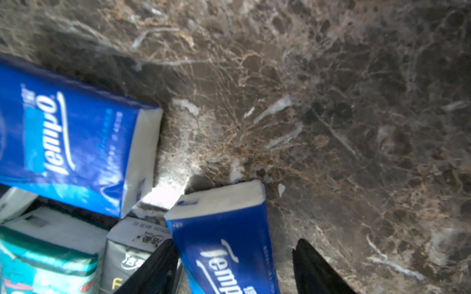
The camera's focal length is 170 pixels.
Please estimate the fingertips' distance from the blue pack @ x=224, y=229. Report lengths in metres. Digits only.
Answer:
0.022
